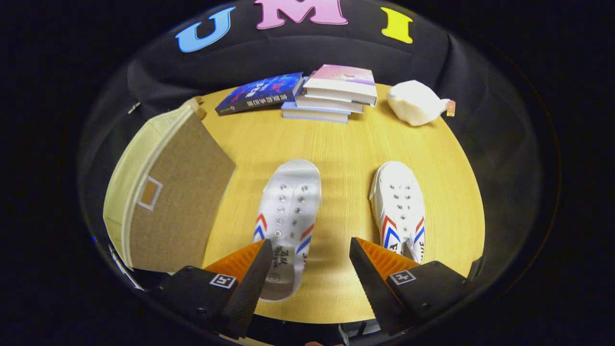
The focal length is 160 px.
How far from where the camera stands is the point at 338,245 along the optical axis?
207mm

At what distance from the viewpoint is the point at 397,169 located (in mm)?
225

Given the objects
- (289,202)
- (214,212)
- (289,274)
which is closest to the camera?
(289,274)

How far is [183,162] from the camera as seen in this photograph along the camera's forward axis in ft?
0.530

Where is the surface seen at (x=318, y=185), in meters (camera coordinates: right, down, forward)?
(0.009, 0.010, 0.224)

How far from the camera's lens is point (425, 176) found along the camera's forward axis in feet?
0.837

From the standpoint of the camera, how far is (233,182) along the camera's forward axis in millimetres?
281

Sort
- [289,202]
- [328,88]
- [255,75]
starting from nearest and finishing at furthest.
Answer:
[289,202], [328,88], [255,75]

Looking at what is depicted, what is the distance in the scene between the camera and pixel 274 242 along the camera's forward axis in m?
0.178

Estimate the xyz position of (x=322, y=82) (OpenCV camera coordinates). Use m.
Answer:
(0.025, -0.251, 0.294)

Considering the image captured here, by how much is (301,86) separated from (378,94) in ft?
0.903

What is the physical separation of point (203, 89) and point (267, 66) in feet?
1.338

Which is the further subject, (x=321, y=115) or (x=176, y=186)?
(x=321, y=115)

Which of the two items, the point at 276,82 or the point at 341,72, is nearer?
the point at 341,72

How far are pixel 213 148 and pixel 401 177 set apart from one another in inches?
12.08

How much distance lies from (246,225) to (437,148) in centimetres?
45.7

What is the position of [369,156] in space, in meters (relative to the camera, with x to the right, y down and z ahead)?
(0.112, -0.050, 0.290)

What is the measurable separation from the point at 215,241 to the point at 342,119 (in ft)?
1.300

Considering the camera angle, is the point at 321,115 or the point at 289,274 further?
the point at 321,115

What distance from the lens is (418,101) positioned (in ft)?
0.859

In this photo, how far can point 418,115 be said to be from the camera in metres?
0.295

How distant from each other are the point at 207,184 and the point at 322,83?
1.083ft

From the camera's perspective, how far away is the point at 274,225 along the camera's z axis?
0.193 meters
